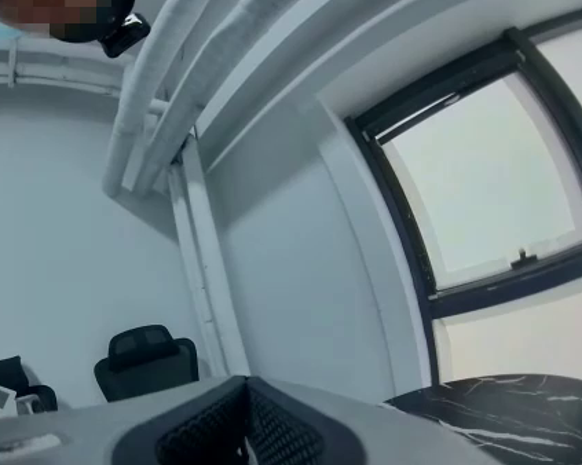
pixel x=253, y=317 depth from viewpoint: 0.930m
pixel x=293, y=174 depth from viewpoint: 0.844m
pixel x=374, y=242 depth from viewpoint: 0.645m
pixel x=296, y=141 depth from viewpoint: 0.841m
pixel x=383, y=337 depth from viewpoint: 0.607m
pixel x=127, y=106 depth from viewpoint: 0.635m
